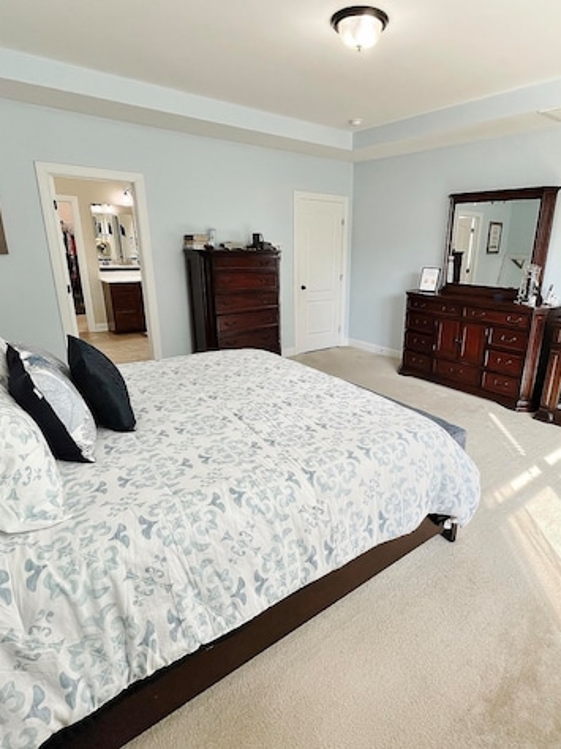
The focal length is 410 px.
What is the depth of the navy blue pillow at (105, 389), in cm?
167.0
